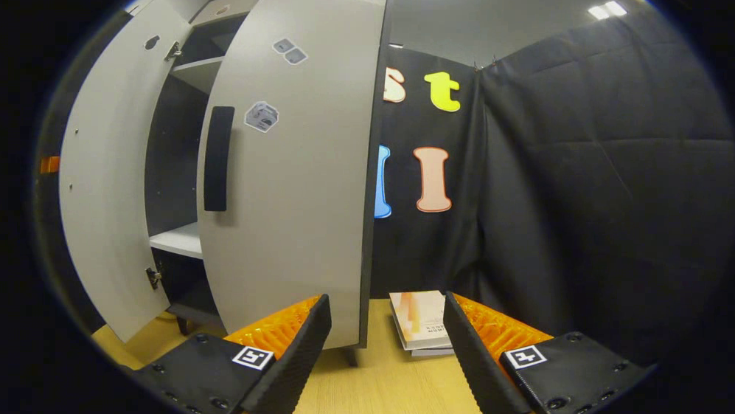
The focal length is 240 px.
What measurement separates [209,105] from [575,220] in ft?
3.39

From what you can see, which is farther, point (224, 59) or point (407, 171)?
point (407, 171)

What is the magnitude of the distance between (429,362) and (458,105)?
124.8 cm

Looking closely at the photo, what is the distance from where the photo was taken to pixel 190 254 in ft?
1.21

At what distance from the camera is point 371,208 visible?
1.287ft

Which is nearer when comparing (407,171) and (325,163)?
(325,163)

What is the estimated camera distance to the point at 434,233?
0.99 meters

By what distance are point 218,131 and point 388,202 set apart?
0.72m

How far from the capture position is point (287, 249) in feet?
1.23

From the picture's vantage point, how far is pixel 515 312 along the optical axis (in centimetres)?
72.8

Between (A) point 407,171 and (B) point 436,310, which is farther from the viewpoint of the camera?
(A) point 407,171

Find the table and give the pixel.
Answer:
(385,399)

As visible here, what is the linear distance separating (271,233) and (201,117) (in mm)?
597

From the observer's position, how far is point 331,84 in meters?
0.34

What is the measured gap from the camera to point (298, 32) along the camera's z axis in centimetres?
30.8

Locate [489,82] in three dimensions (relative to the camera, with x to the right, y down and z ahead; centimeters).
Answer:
(63.9, -75.1, 95.1)

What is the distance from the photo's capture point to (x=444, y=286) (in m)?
1.03

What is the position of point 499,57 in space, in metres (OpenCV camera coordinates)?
(0.757, -0.998, 0.938)
